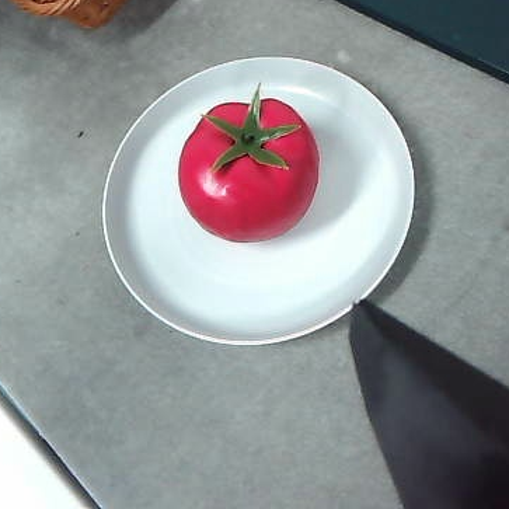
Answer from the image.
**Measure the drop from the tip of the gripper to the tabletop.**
Approximately 24 centimeters

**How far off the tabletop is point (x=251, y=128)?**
Approximately 6 centimeters

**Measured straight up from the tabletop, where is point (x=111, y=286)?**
Approximately 0 centimeters

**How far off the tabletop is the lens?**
Approximately 35 centimeters

